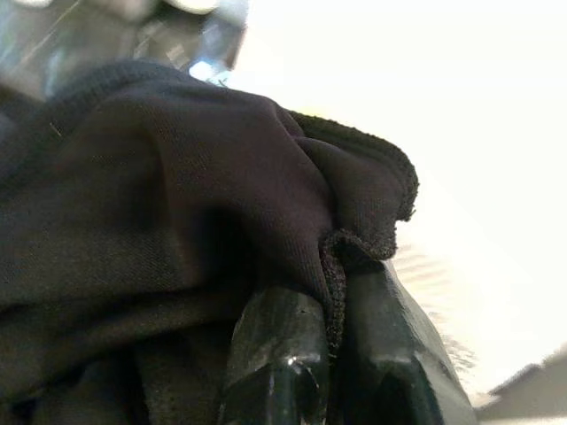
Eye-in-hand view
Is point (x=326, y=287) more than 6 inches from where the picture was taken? nope
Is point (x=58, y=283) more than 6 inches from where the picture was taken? nope
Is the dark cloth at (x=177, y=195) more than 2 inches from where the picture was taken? yep
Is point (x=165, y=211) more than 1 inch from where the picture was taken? yep
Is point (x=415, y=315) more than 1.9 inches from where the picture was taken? yep
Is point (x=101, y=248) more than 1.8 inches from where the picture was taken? yep
